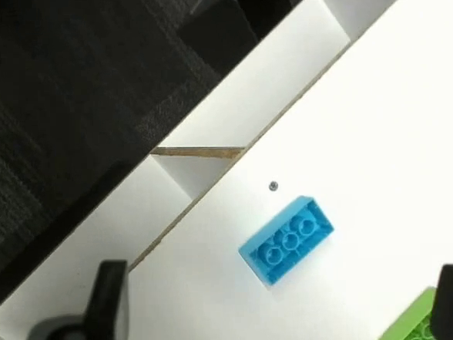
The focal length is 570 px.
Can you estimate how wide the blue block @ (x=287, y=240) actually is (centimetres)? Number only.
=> 3.8
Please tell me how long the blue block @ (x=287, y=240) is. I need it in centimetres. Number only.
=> 6.9
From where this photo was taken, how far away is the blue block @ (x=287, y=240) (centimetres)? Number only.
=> 42.1
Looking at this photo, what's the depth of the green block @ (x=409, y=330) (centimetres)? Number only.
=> 46.1
